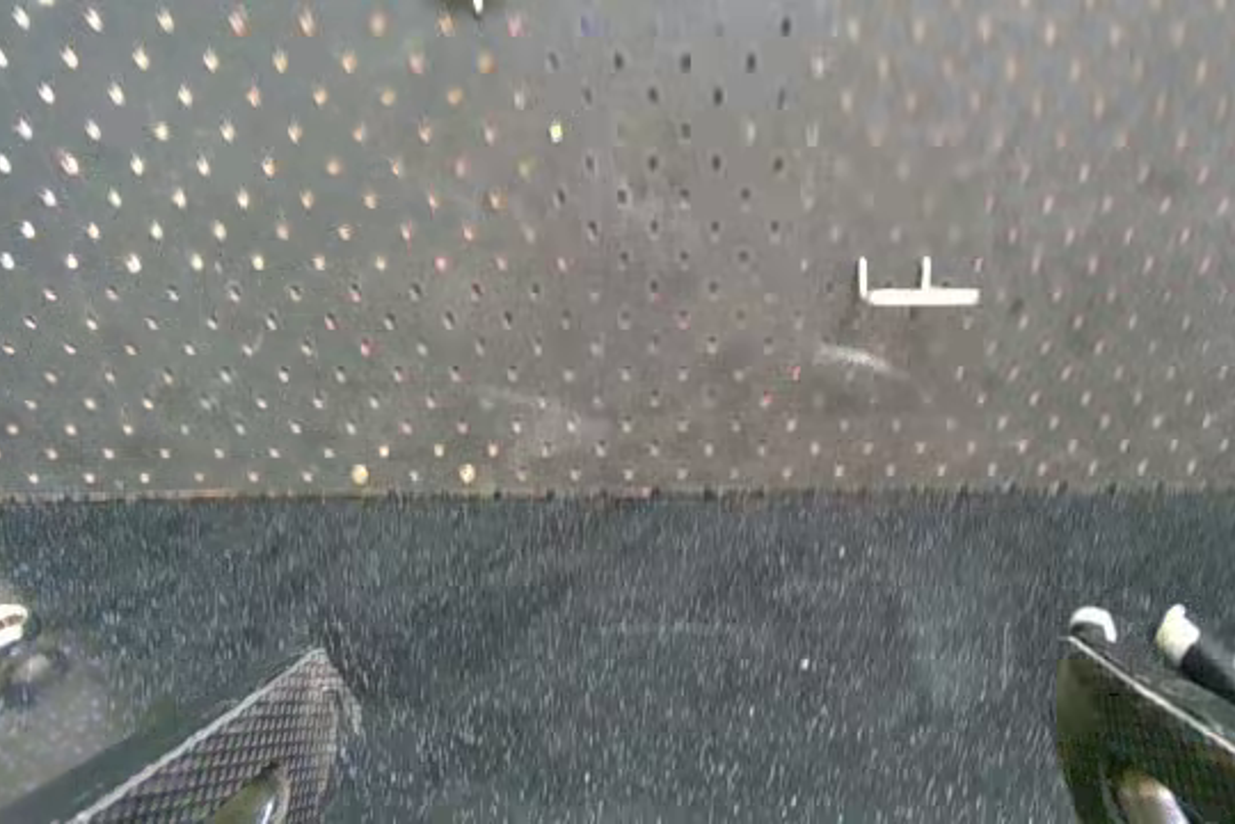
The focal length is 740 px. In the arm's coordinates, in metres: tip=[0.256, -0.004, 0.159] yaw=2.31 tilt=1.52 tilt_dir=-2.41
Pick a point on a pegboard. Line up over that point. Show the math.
Pegboard: at (408, 243)
Where the gripper would land: below the image
Error right in the image ≈ -0.129 m
Error up in the image ≈ 0.237 m
Image right, in the arm's axes = (cos(yaw), sin(yaw)) = (cos(2.31), sin(2.31)) = (-0.674, 0.739)
Image up, in the arm's axes = (-sin(yaw), cos(yaw)) = (-0.739, -0.674)
Move = error right · image right + error up · image up = -0.129 · (-0.674, 0.739) + 0.237 · (-0.739, -0.674) = (-0.088, -0.255) m
New position = tip + move = (0.256, -0.004) + (-0.088, -0.255) = (0.168, -0.259) m
Length of the move = √((-0.088)² + (-0.255)²) = 0.270 m
Lined up before the move (within 0.02 m)? 0.270 ≥ 0.02, so no
